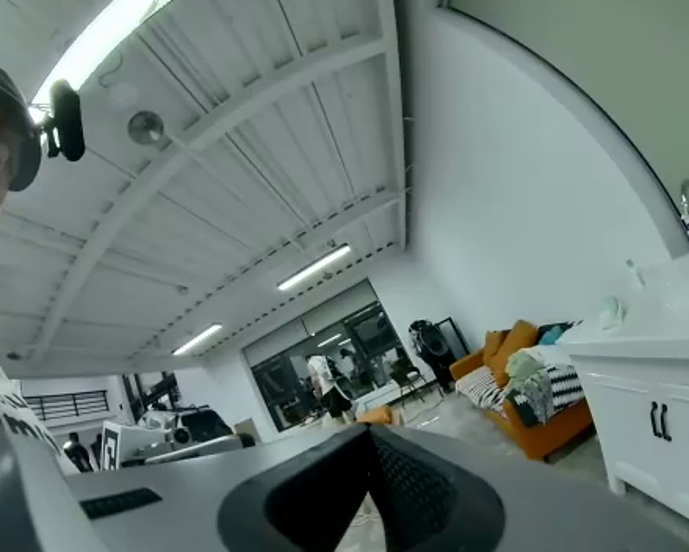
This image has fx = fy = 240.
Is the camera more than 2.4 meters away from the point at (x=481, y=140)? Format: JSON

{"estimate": false}

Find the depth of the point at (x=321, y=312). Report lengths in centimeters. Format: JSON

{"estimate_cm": 462.9}

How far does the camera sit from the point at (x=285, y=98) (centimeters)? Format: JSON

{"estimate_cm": 151.8}

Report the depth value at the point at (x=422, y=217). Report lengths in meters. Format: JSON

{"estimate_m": 2.936}

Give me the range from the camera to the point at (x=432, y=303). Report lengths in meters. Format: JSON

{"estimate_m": 3.994}

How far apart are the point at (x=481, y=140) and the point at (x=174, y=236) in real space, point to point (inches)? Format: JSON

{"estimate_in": 103.9}

